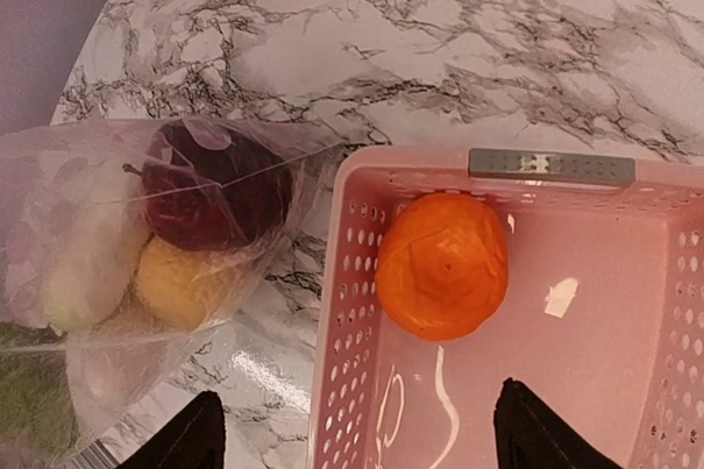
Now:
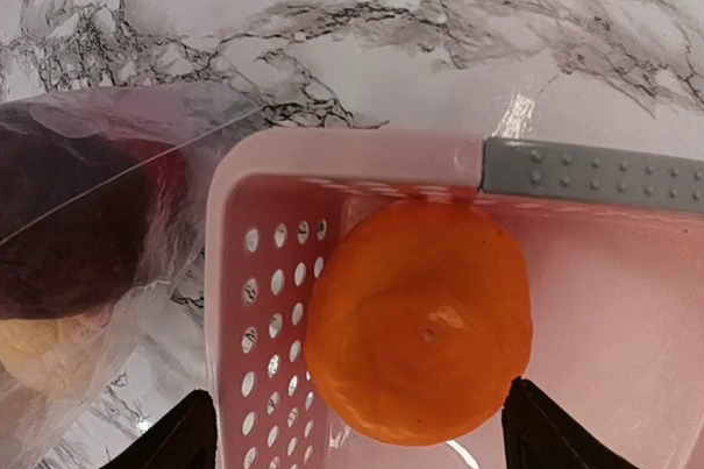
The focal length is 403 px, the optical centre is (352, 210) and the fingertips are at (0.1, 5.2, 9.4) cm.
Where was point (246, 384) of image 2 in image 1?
[342, 293]
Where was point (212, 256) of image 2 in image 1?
[336, 210]
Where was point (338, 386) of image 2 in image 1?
[395, 292]
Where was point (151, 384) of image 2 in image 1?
[235, 348]
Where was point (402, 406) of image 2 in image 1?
[431, 305]
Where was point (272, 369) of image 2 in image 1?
[354, 291]
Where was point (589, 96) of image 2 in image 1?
[547, 137]
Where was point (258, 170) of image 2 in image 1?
[364, 165]
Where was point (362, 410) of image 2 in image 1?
[408, 307]
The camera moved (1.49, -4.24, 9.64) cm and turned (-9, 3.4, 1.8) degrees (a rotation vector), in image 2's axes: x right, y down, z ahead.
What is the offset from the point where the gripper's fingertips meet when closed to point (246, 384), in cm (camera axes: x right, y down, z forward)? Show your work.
In image 1: (342, 293)
Lens distortion: too large to triangulate
Depth ≈ 11.0 cm
Right of the camera ≈ -3.2 cm
Down from the camera ≈ 5.2 cm
Offset = (right, down, depth) - fingertips = (-3.2, 5.2, 11.0) - (0.1, 5.2, 9.4) = (-3.3, 0.0, 1.6) cm
If I closed now, would that point be between the fingertips? maybe
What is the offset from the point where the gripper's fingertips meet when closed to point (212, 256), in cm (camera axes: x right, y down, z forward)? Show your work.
In image 1: (336, 210)
Lens distortion: small
Corrected for the turn = (336, 210) rotated by (9, -3.4, -1.8) degrees = (311, 147)
Shift in y = 147 - 256 = -109 px
Pixels from centre = 147 - 210 = -63 px
Depth = (focal length × move down - pixels from centre × move ahead) / shift = (403 × (-4.24) - (-63) × 9.64) / (-109) = (-1708.72 - (-607.32)) / (-109) = -1101.4 / (-109) = 10.1 cm
Right of the camera ≈ -3.7 cm
Down from the camera ≈ 1.2 cm
Offset = (right, down, depth) - fingertips = (-3.7, 1.2, 10.1) - (0.1, 5.2, 9.4) = (-3.8, -4.0, 0.7) cm
If I closed now, would that point be between the fingertips? no
